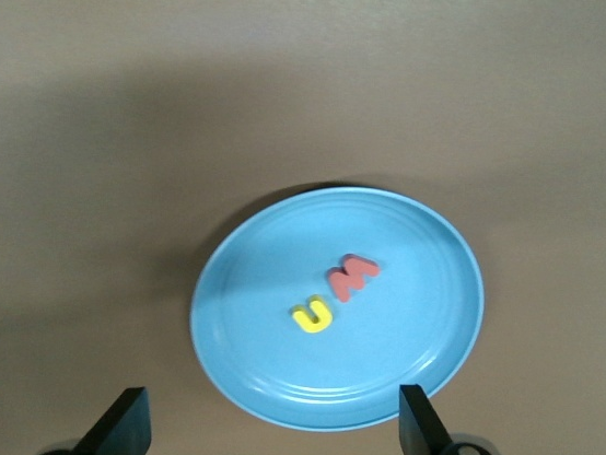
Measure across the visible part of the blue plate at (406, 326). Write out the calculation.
True size ≈ 19.7 cm
Edge pixels: (198, 355), (476, 262)
Size in pixels = √((476 - 198)² + (355 - 262)²) = 293 px
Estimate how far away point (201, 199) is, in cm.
26.8
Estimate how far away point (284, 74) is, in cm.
24.1
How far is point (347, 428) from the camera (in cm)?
32.5
